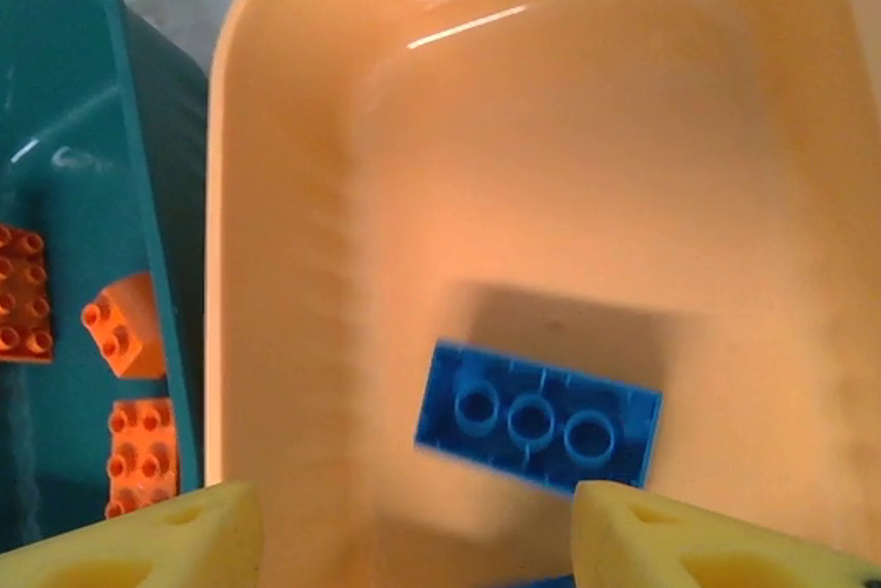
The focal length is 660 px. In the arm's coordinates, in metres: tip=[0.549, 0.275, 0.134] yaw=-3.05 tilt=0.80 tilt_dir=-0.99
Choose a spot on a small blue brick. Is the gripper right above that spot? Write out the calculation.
Small blue brick: pixel (556, 427)
Spot straight below the gripper: (556, 475)
Error right in the image ≈ 0.000 m
Error up in the image ≈ 0.011 m
Image right, in the arm's axes = (cos(yaw), sin(yaw)) = (cos(-3.05), sin(-3.05)) = (-0.996, -0.091)
Image up, in the arm's axes = (-sin(yaw), cos(yaw)) = (0.091, -0.996)
Move = error right × image right + error up × image up = 0.000 × (-0.996, -0.091) + 0.011 × (0.091, -0.996) = (0.001, -0.011) m
New position = tip + move = (0.549, 0.275) + (0.001, -0.011) = (0.550, 0.264) m
Distance to move = √(0.001² + (-0.011)²) = 0.011 m
Lined up (within 0.02 m)? 0.011 < 0.02, so yes
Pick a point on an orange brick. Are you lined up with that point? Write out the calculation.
Orange brick: pixel (0, 301)
Spot straight below the gripper: (556, 475)
Error right in the image ≈ -0.237 m
Error up in the image ≈ 0.064 m
Image right, in the arm's axes = (cos(yaw), sin(yaw)) = (cos(-3.05), sin(-3.05)) = (-0.996, -0.091)
Image up, in the arm's axes = (-sin(yaw), cos(yaw)) = (0.091, -0.996)
Move = error right × image right + error up × image up = -0.237 × (-0.996, -0.091) + 0.064 × (0.091, -0.996) = (0.242, -0.042) m
New position = tip + move = (0.549, 0.275) + (0.242, -0.042) = (0.791, 0.233) m
Distance to move = √(0.242² + (-0.042)²) = 0.246 m
Lined up (within 0.02 m)? 0.246 ≥ 0.02, so no
